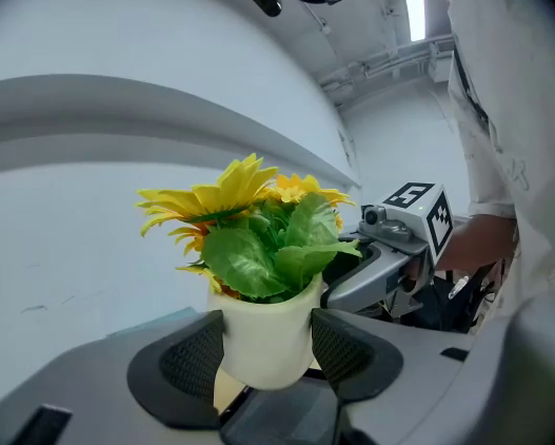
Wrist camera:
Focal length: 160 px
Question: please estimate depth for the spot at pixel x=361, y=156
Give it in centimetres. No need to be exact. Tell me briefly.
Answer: About 255 cm from the camera.

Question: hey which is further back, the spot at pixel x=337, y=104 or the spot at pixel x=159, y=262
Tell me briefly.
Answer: the spot at pixel x=337, y=104

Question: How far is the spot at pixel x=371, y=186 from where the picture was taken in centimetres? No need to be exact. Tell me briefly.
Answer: 250 cm.

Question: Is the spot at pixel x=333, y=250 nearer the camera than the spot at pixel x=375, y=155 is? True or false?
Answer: True.

